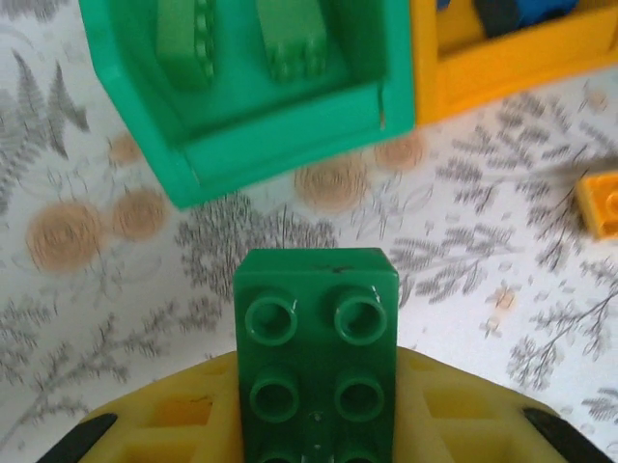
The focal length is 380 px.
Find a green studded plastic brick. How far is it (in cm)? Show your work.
Location: (316, 309)
Opposite edges: (238, 355), (395, 355)
Apparent size = 395 - 238 = 157 px
Real size ≈ 3.2 cm
Distance from the camera = focal length × real size / apparent size = 380 × 3.2 / 157 = 7.7 cm
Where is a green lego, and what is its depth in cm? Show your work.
Location: (293, 24)
Opposite edges: (264, 42), (326, 30)
Apparent size = √((326 - 264)² + (42 - 30)²) = 63 px
Real size ≈ 3.2 cm
Distance from the camera = focal length × real size / apparent size = 380 × 3.2 / 63 = 19.3 cm
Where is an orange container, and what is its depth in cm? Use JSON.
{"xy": [466, 69], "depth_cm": 17.1}
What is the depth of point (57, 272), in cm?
19.8
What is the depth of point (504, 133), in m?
0.212
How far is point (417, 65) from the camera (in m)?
0.161
